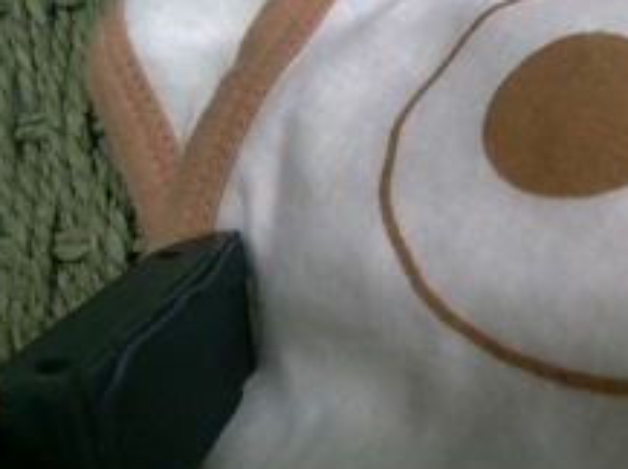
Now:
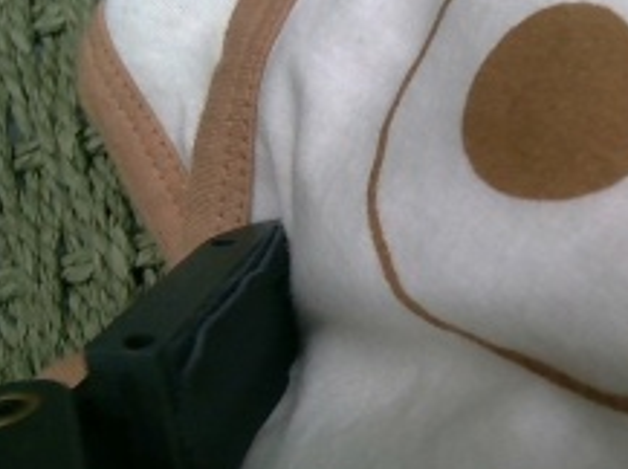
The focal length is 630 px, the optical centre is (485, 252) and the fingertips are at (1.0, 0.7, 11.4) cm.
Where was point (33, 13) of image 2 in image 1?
out of view
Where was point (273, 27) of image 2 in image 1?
[293, 46]
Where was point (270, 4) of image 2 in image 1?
[292, 24]
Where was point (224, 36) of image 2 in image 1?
[240, 45]
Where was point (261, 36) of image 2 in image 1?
[280, 52]
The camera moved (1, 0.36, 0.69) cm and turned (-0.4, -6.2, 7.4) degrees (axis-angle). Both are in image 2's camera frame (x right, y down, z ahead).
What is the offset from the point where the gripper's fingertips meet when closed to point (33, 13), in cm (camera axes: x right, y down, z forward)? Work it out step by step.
In image 1: out of view, so can't triangulate
Estimated depth ≈ 12.0 cm
Right of the camera = (x - centre x) * depth / focal length = (33 - 485) * 12.0 / 630 = -8.6 cm
Down from the camera = (y - centre y) * depth / focal length = (13 - 252) * 12.0 / 630 = -4.6 cm
Offset = (right, down, depth) - fingertips = (-8.6, -4.6, 12.0) - (1.0, 0.7, 11.4) = (-9.6, -5.3, 0.6) cm
Is that point where the fingertips would close? no
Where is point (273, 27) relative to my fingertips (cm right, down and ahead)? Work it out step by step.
In image 1: (293, 46)
Lens distortion: small
With the camera's turn undone = (293, 46) rotated by (0.4, 6.2, -7.4) degrees = (341, 69)
Shift in x = 341 - 273 = 68 px
Pixels from centre = 341 - 485 = -144 px
Depth = (focal length * move right - pixels from centre * move ahead) / shift = (630 * 1 - (-144) * 0.69) / 68 = (630 - (-99.36)) / 68 = 729.36 / 68 = 10.7 cm
Right of the camera = (x - centre x) * depth / focal length = (273 - 485) * 10.7 / 630 = -3.6 cm
Down from the camera = (y - centre y) * depth / focal length = (27 - 252) * 10.7 / 630 = -3.8 cm
Offset = (right, down, depth) - fingertips = (-3.6, -3.8, 10.7) - (1.0, 0.7, 11.4) = (-4.6, -4.5, -0.7) cm
Is that point where the fingertips would close? no
